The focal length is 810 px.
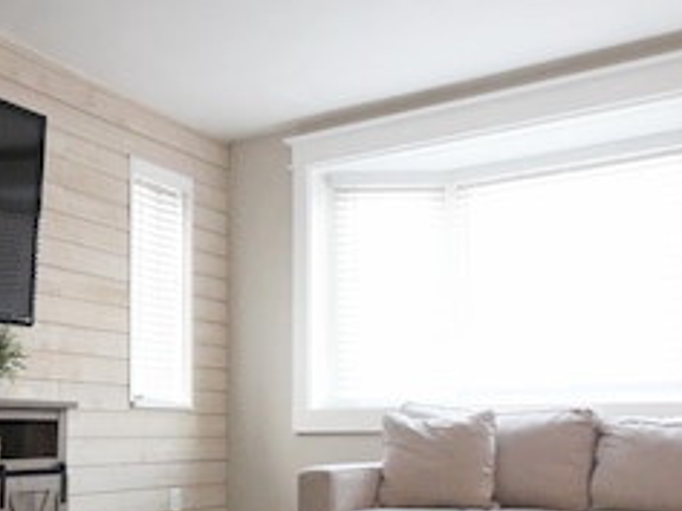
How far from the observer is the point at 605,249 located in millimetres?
3945

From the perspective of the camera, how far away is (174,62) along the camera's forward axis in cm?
374

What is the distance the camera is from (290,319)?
14.2 ft

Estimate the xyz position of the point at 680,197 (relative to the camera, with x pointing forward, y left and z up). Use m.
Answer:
(3.85, -1.49, 0.22)

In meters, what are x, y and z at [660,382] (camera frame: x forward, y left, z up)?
(3.69, -1.39, -0.58)

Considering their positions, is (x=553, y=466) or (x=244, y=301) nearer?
(x=553, y=466)

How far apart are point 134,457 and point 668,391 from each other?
8.05ft

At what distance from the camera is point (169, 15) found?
335 cm

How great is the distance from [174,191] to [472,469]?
2.11 metres

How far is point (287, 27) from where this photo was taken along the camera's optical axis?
3.50 meters

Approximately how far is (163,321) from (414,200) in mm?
1464

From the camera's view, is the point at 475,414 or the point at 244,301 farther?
the point at 244,301

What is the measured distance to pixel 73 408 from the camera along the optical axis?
3.14 m

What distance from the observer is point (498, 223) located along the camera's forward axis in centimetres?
424

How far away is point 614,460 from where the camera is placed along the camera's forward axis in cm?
320

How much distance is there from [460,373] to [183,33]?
6.70ft

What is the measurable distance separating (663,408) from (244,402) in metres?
2.08

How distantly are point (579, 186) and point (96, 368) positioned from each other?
7.98 ft

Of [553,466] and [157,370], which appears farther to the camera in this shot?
[157,370]

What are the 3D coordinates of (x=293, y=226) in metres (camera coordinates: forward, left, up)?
(4.45, 0.27, 0.13)

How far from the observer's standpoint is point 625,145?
13.2ft
